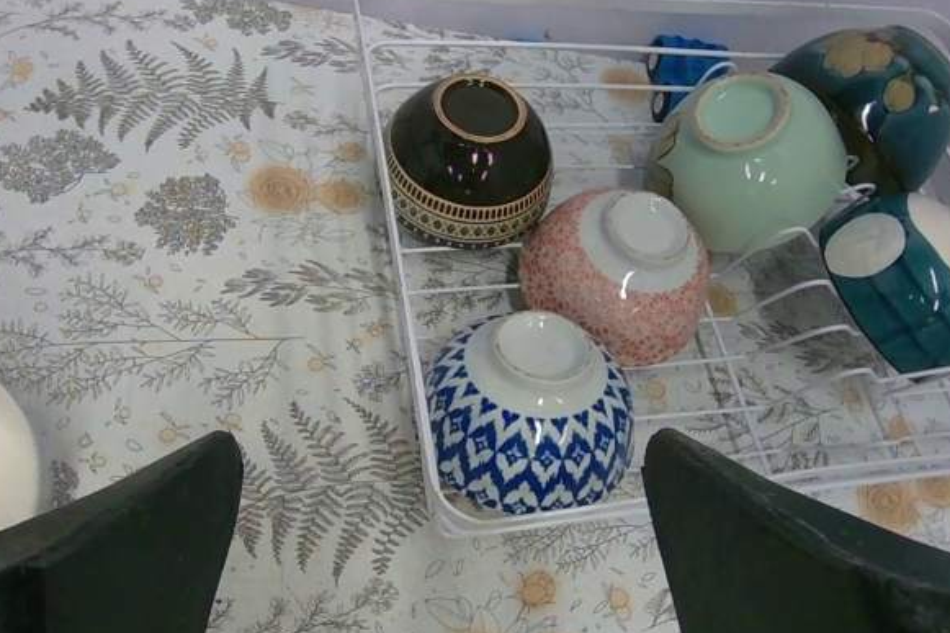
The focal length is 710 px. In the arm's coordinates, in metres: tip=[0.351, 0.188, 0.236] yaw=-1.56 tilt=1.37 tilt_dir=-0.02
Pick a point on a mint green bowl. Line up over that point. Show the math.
Mint green bowl: pixel (748, 156)
Spot straight below the gripper: (373, 613)
Offset right in the picture ≈ 0.193 m
Offset up in the picture ≈ 0.233 m
Picture right, in the arm's axes = (cos(yaw), sin(yaw)) = (cos(-1.56), sin(-1.56)) = (0.011, -1.000)
Picture up, in the arm's axes = (-sin(yaw), cos(yaw)) = (1.000, 0.011)
Move = offset right × picture right + offset up × picture up = 0.193 × (0.011, -1.000) + 0.233 × (1.000, 0.011) = (0.235, -0.190) m
Goal = tip + move = (0.351, 0.188) + (0.235, -0.190) = (0.586, -0.002) m
Length of the move = √(0.235² + (-0.190)²) = 0.302 m
Lined up to begin with (within 0.02 m)? 0.302 ≥ 0.02, so no
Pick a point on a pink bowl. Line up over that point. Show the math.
Pink bowl: pixel (613, 257)
Spot straight below the gripper: (373, 613)
Offset right in the picture ≈ 0.116 m
Offset up in the picture ≈ 0.174 m
Picture right, in the arm's axes = (cos(yaw), sin(yaw)) = (cos(-1.56), sin(-1.56)) = (0.011, -1.000)
Picture up, in the arm's axes = (-sin(yaw), cos(yaw)) = (1.000, 0.011)
Move = offset right × picture right + offset up × picture up = 0.116 × (0.011, -1.000) + 0.174 × (1.000, 0.011) = (0.175, -0.114) m
Goal = tip + move = (0.351, 0.188) + (0.175, -0.114) = (0.526, 0.074) m
Length of the move = √(0.175² + (-0.114)²) = 0.209 m
Lined up to begin with (within 0.02 m)? 0.209 ≥ 0.02, so no
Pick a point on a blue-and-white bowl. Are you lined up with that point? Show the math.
Blue-and-white bowl: pixel (527, 380)
Spot straight below the gripper: (373, 613)
Offset right in the picture ≈ 0.059 m
Offset up in the picture ≈ 0.088 m
Picture right, in the arm's axes = (cos(yaw), sin(yaw)) = (cos(-1.56), sin(-1.56)) = (0.011, -1.000)
Picture up, in the arm's axes = (-sin(yaw), cos(yaw)) = (1.000, 0.011)
Move = offset right × picture right + offset up × picture up = 0.059 × (0.011, -1.000) + 0.088 × (1.000, 0.011) = (0.089, -0.058) m
Goal = tip + move = (0.351, 0.188) + (0.089, -0.058) = (0.440, 0.130) m
Length of the move = √(0.089² + (-0.058)²) = 0.106 m
Lined up (within 0.02 m)? 0.106 ≥ 0.02, so no
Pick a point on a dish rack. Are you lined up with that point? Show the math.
Dish rack: pixel (782, 391)
Spot straight below the gripper: (373, 613)
Offset right in the picture ≈ 0.257 m
Offset up in the picture ≈ 0.141 m
Picture right, in the arm's axes = (cos(yaw), sin(yaw)) = (cos(-1.56), sin(-1.56)) = (0.011, -1.000)
Picture up, in the arm's axes = (-sin(yaw), cos(yaw)) = (1.000, 0.011)
Move = offset right × picture right + offset up × picture up = 0.257 × (0.011, -1.000) + 0.141 × (1.000, 0.011) = (0.144, -0.255) m
Goal = tip + move = (0.351, 0.188) + (0.144, -0.255) = (0.495, -0.067) m
Length of the move = √(0.144² + (-0.255)²) = 0.293 m
Lined up (within 0.02 m)? 0.293 ≥ 0.02, so no
